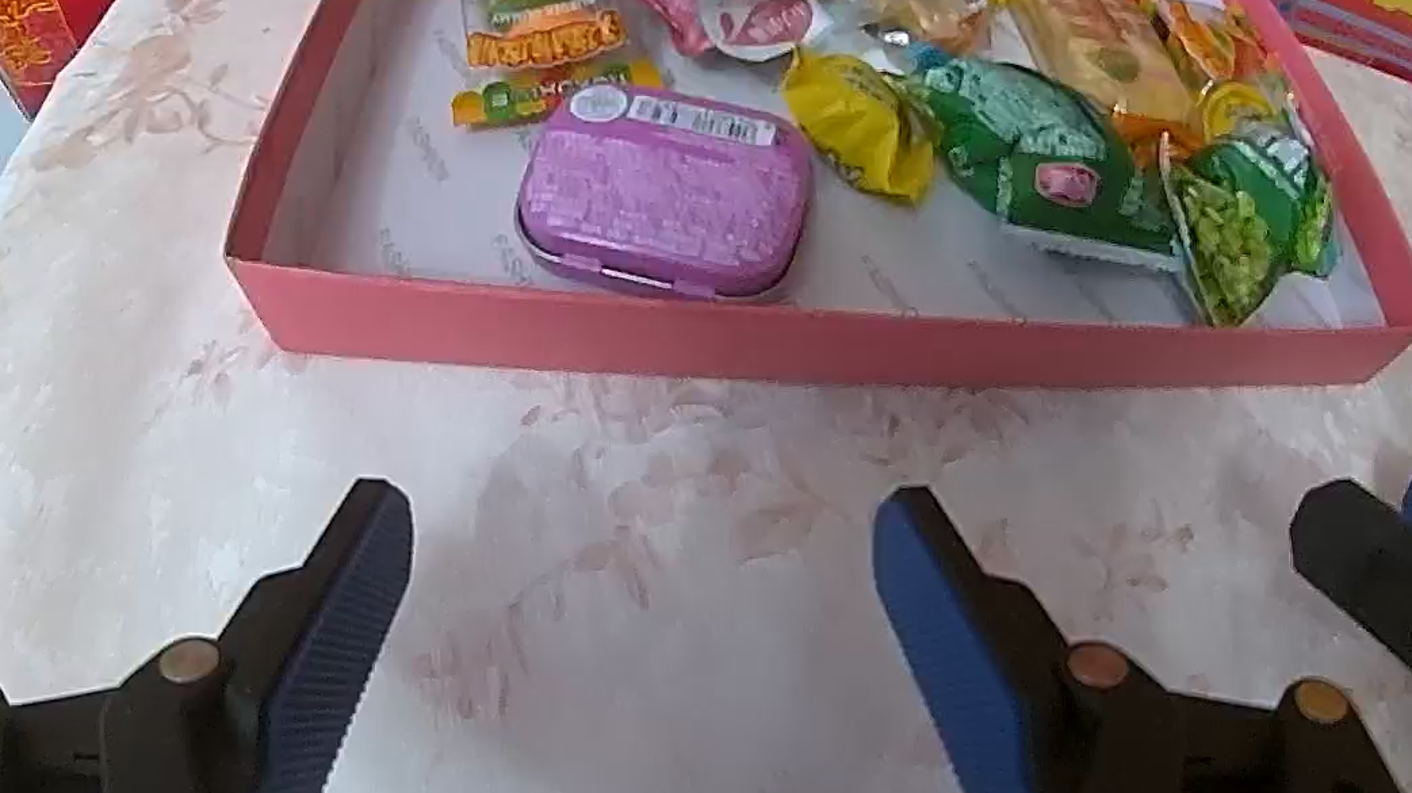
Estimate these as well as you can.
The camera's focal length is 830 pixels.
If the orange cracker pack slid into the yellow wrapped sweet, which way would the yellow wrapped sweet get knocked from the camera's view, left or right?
left
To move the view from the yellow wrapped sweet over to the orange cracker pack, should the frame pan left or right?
right
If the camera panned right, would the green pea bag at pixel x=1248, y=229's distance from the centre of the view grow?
no
